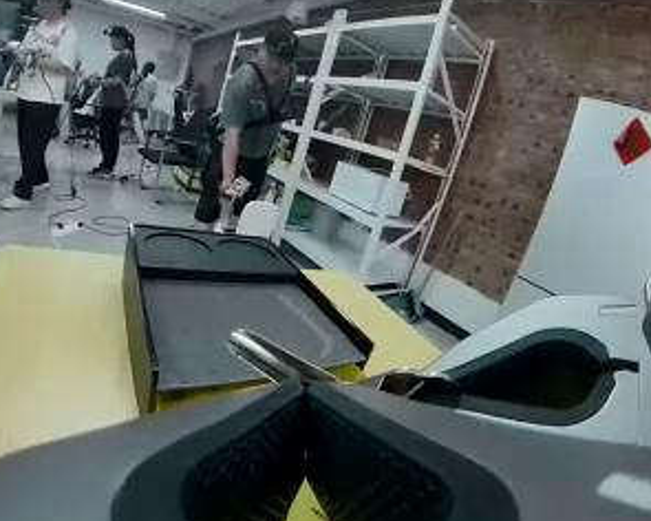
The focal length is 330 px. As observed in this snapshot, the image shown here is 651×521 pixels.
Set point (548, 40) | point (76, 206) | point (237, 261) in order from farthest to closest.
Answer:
point (76, 206), point (548, 40), point (237, 261)

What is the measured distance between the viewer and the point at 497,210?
683.4 centimetres

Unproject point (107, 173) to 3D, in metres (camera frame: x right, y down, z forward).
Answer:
(-7.673, -2.947, 10.062)

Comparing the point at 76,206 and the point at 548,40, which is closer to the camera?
the point at 548,40

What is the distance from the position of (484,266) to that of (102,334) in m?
7.499

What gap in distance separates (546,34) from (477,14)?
6.200ft

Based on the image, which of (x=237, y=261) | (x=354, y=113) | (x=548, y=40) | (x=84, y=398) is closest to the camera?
(x=84, y=398)

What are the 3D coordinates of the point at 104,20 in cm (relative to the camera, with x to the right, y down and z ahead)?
(-1266.8, -1348.7, 1389.8)

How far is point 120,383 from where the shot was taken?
0.891 meters

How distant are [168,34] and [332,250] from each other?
17.310 metres

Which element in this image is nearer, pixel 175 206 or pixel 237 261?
pixel 237 261

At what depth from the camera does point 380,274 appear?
8.090 meters

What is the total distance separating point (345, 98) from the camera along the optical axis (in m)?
9.432

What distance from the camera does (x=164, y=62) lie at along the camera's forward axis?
53.037 ft

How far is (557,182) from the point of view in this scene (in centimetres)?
420.8

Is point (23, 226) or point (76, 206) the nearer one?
point (23, 226)

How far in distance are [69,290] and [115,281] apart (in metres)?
0.220

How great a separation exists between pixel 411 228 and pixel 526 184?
266.7cm

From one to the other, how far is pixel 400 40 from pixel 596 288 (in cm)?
665.3

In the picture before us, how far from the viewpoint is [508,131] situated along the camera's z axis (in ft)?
21.217

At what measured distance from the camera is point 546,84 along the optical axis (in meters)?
5.715

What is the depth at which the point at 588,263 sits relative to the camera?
3.985 m

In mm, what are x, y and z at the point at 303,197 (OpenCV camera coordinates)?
(-660, -1903, 9854)
